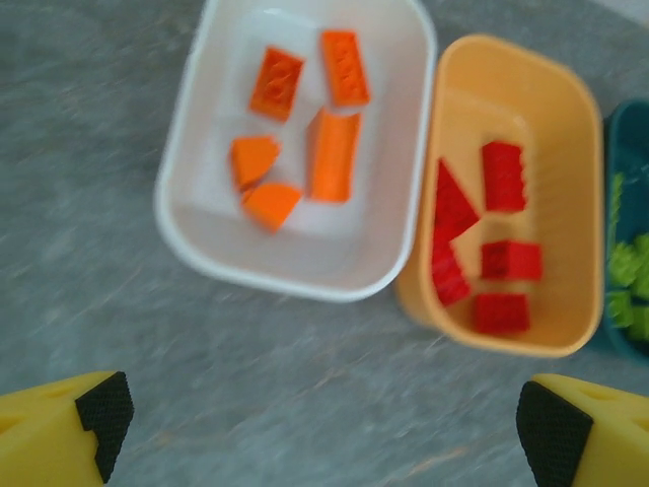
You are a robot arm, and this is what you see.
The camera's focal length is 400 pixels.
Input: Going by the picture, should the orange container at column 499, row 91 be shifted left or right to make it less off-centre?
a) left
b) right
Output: a) left
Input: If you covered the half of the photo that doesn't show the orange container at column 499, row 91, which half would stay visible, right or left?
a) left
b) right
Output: b) right
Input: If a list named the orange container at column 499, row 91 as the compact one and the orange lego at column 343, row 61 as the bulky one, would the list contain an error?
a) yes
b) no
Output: a) yes
